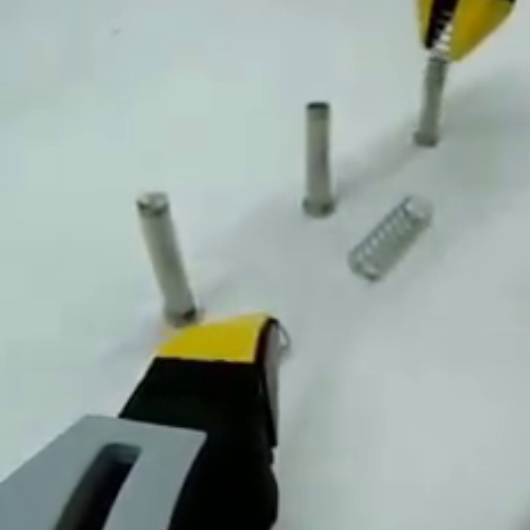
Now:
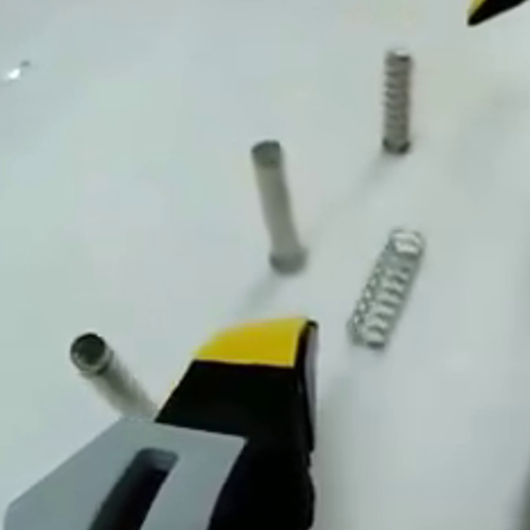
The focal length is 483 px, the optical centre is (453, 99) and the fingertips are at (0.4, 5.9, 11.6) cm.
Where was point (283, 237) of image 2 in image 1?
[318, 187]
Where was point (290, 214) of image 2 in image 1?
[327, 168]
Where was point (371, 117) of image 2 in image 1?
[409, 114]
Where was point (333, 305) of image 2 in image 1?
[345, 242]
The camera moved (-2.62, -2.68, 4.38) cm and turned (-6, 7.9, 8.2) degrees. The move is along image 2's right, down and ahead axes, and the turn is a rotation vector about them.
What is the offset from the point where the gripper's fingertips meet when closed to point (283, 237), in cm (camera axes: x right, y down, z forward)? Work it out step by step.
Same point in image 1: (318, 187)
Lens distortion: too large to triangulate
Depth ≈ 17.3 cm
Right of the camera ≈ -6.6 cm
Down from the camera ≈ 5.3 cm
From the fingertips = (right, down, depth) − fingertips = (-6.6, 5.3, 17.3) − (0.4, 5.9, 11.6) = (-7.0, -0.6, 5.7) cm
Between the fingers? no
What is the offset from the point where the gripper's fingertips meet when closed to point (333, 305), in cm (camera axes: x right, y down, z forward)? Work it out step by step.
Same point in image 1: (345, 242)
Lens distortion: too large to triangulate
Depth ≈ 17.0 cm
Right of the camera ≈ -4.6 cm
Down from the camera ≈ 7.9 cm
From the fingertips = (right, down, depth) − fingertips = (-4.6, 7.9, 17.0) − (0.4, 5.9, 11.6) = (-5.0, 2.0, 5.4) cm
Between the fingers? no
